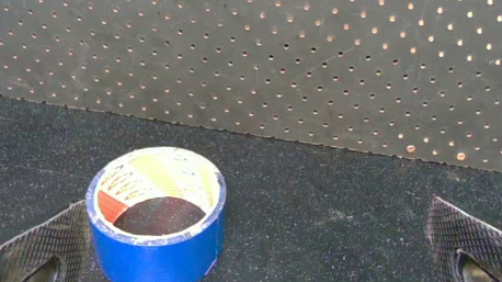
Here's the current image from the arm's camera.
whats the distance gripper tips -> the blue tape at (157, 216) About 21.1cm.
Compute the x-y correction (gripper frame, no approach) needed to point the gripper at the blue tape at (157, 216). 8.3cm left, 14.5cm down.
